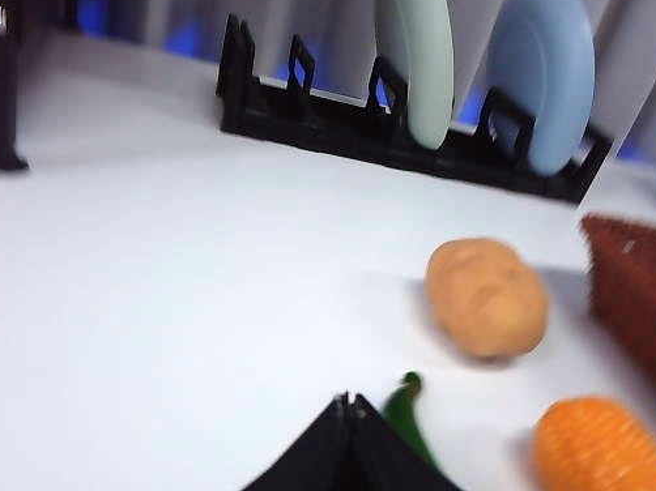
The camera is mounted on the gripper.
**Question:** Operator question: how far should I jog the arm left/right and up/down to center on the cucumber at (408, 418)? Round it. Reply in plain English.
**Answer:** Move the gripper 3 centimeters right and 8 centimeters down.

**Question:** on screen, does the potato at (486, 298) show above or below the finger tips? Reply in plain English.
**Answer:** In the image, the potato at (486, 298) is above the finger tips.

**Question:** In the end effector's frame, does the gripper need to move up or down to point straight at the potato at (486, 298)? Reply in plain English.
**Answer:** In the gripper's own frame, pointing straight at the potato at (486, 298) requires the gripper to move down.

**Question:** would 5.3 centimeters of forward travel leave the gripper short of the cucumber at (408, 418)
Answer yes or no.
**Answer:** Yes.

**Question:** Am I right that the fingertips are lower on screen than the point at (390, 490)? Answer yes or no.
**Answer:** No.

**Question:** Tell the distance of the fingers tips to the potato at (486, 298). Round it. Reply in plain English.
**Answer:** I'd put it at 21 centimeters.

